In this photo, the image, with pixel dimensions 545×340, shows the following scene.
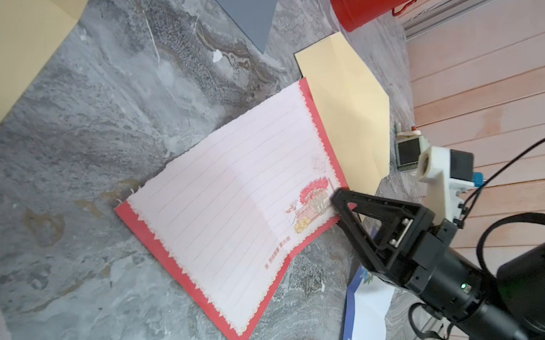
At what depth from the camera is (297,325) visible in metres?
0.24

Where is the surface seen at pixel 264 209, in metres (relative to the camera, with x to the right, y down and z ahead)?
(-0.005, 0.032, 0.234)

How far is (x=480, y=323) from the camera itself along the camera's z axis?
0.20m

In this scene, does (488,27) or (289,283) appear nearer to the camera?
(289,283)

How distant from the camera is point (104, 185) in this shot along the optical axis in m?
0.16

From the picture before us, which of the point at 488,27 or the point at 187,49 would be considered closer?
the point at 187,49

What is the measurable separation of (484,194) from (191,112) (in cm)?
70.3

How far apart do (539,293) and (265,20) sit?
1.040 feet

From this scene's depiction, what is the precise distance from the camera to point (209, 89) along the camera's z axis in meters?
0.22

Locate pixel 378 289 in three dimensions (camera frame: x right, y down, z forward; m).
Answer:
(0.145, 0.153, 0.347)

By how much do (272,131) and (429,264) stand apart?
0.564 feet

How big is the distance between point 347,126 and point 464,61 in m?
0.53

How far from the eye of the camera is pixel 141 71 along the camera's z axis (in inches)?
7.27

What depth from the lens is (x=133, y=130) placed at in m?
0.17

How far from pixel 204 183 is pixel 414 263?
0.18 meters

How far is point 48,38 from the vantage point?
0.510 feet

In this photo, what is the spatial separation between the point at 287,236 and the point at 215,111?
0.11 metres

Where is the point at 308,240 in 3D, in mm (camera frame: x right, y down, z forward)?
(36, 65, 263)

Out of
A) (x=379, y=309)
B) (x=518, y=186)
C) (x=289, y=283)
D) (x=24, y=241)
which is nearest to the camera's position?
(x=24, y=241)

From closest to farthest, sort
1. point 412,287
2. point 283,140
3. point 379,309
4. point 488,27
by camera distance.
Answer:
point 412,287 → point 283,140 → point 379,309 → point 488,27

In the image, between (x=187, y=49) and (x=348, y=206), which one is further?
(x=348, y=206)

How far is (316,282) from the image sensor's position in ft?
0.88

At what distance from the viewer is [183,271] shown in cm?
17.5
